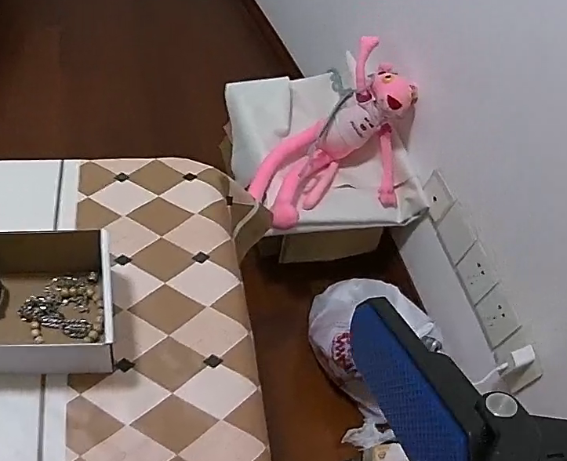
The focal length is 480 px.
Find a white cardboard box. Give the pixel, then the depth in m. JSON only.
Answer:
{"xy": [27, 357], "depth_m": 0.363}

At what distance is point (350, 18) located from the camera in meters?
1.115

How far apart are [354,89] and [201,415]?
2.521ft

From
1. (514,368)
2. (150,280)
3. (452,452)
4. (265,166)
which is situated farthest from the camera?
(265,166)

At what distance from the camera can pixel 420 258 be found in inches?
39.82

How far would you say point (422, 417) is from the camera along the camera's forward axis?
8.9 cm

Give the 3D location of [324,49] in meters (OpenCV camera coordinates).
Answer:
(0.130, -0.493, 1.282)

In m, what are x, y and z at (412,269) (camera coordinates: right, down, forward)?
(0.288, 0.089, 1.043)

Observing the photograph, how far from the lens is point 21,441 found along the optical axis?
0.357 meters

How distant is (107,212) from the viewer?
53.3cm

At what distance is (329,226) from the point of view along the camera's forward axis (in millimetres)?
946

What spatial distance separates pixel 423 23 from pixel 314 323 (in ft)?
2.036

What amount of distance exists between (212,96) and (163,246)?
3.283 feet

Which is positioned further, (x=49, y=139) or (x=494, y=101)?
(x=49, y=139)

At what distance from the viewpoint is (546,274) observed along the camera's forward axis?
690mm

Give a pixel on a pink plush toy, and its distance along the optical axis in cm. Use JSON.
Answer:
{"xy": [341, 132], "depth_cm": 99.9}

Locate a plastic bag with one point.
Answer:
(341, 335)

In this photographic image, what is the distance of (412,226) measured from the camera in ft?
3.396

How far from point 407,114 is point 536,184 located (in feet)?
1.216

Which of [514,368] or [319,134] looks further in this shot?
[319,134]
